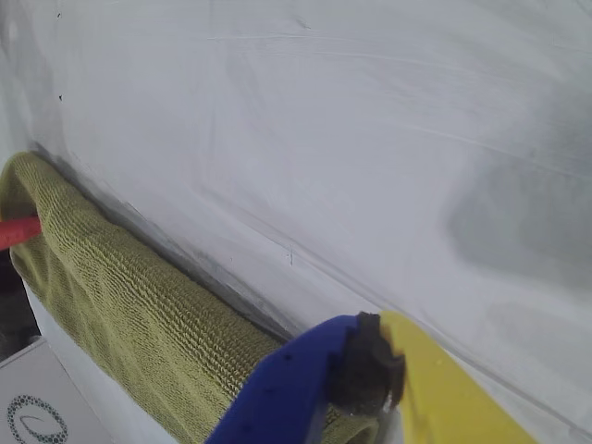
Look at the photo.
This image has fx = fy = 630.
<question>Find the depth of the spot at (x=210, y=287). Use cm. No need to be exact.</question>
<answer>31</answer>
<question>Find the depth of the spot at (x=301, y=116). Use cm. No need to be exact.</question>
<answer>21</answer>
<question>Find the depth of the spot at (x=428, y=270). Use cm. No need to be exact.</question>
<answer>18</answer>
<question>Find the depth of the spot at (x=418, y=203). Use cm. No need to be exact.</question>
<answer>18</answer>
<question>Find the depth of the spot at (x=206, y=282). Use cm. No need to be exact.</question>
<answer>31</answer>
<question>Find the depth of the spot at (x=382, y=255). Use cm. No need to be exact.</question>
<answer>20</answer>
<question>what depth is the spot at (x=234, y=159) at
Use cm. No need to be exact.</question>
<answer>25</answer>
